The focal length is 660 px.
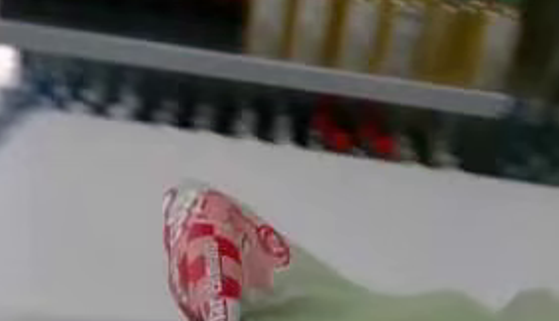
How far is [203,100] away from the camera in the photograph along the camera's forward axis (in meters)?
1.293

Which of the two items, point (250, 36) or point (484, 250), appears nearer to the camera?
point (484, 250)

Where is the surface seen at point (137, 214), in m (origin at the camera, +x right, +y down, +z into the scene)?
(-0.094, 0.036, 0.422)

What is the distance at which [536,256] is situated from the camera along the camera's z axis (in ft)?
1.563

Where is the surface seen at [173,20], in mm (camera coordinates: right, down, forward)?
(-176, -228, 1064)

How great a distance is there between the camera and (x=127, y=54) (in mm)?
1050

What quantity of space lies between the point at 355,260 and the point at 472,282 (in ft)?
0.240

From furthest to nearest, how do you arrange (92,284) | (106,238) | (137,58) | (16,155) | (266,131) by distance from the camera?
1. (266,131)
2. (137,58)
3. (16,155)
4. (106,238)
5. (92,284)

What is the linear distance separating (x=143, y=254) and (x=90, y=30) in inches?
29.44

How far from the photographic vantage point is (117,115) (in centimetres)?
109.5

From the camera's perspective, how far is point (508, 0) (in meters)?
1.078

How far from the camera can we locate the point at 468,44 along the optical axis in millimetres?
1101

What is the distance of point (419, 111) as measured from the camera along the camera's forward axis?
1344mm

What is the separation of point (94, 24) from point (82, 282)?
789 millimetres

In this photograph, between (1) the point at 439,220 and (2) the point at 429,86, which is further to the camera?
(2) the point at 429,86

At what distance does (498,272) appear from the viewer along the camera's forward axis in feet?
1.466

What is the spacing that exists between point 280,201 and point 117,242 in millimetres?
137

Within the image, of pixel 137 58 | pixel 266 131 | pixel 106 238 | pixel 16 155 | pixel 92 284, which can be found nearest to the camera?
pixel 92 284

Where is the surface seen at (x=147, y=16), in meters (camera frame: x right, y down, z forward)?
(-0.218, -0.236, 1.062)

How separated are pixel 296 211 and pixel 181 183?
0.085 meters

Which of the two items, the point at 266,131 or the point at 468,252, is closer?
the point at 468,252

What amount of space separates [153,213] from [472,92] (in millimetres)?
788

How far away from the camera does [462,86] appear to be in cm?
111.8
